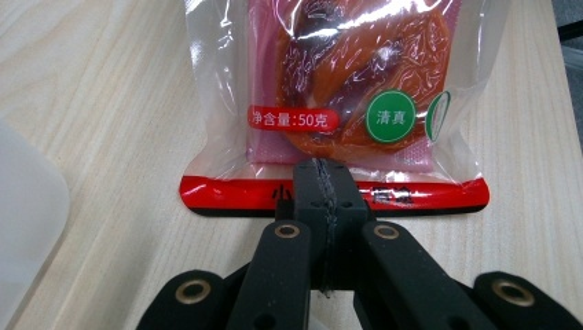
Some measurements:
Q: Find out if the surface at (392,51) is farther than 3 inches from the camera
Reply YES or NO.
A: YES.
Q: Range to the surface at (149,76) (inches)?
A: Approximately 5.2 inches.
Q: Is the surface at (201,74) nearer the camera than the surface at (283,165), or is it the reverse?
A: The surface at (283,165).
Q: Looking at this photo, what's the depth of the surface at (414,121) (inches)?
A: Approximately 4.1 inches.
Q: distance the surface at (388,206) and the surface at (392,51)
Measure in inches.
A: Approximately 2.0 inches.
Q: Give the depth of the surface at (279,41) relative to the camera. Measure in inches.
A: Approximately 3.8 inches.
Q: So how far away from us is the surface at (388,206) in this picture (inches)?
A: Approximately 3.8 inches.
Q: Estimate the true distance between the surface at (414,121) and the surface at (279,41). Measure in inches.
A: Approximately 2.1 inches.
